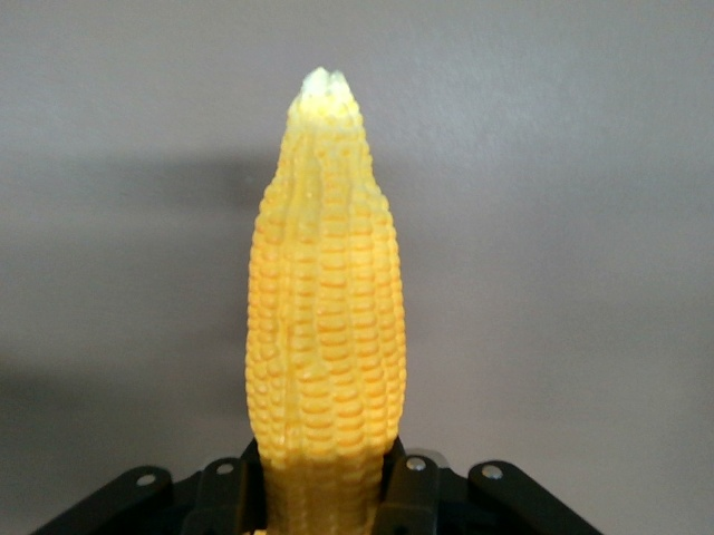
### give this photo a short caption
corn cob in a black gripper

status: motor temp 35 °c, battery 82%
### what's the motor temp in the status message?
the motor temp is 35 °c.

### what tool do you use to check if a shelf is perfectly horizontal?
a spirit level

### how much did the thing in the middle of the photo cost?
i can't tell its price from a photo.

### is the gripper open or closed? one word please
closed

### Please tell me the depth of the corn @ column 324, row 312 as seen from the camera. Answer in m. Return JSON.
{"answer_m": 0.113}

